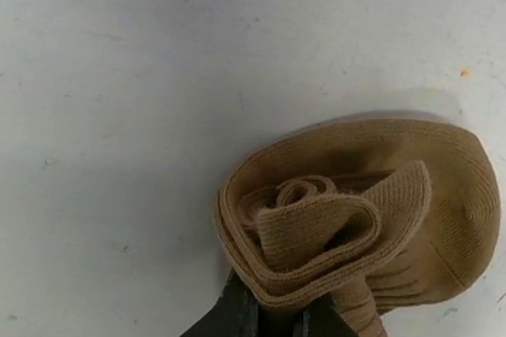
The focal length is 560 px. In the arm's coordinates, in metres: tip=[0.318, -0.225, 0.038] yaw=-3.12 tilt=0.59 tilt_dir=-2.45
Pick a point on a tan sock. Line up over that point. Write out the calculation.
Tan sock: pixel (373, 214)
Spot straight below the gripper: (246, 225)
Offset right in the image ≈ 0.017 m
Offset up in the image ≈ 0.022 m
Image right, in the arm's axes = (cos(yaw), sin(yaw)) = (cos(-3.12), sin(-3.12)) = (-1.000, -0.022)
Image up, in the arm's axes = (-sin(yaw), cos(yaw)) = (0.022, -1.000)
Move = offset right × image right + offset up × image up = 0.017 × (-1.000, -0.022) + 0.022 × (0.022, -1.000) = (-0.017, -0.022) m
Target = tip + move = (0.318, -0.225) + (-0.017, -0.022) = (0.301, -0.247) m
Distance to move = √((-0.017)² + (-0.022)²) = 0.028 m
Lined up before moving (within 0.02 m)? 0.028 ≥ 0.02, so no
